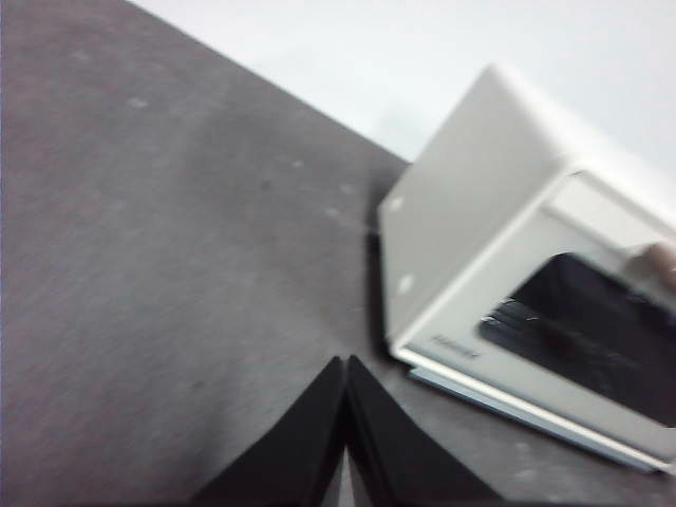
In the actual world, the point at (155, 107) is how far from the point at (529, 237)?
38.8cm
please estimate depth for the point at (397, 33)
65.7cm
Out of the point at (95, 488) and the point at (615, 42), which is closer in?
the point at (95, 488)
What's the camera's distance to the point at (580, 267)?
30.6cm
Please determine how far apart the point at (580, 267) and the point at (397, 33) are.
47.5cm
closer one? the point at (529, 237) / the point at (155, 107)
the point at (529, 237)
is the camera less than 60cm away from the point at (526, 268)
(yes/no)
yes
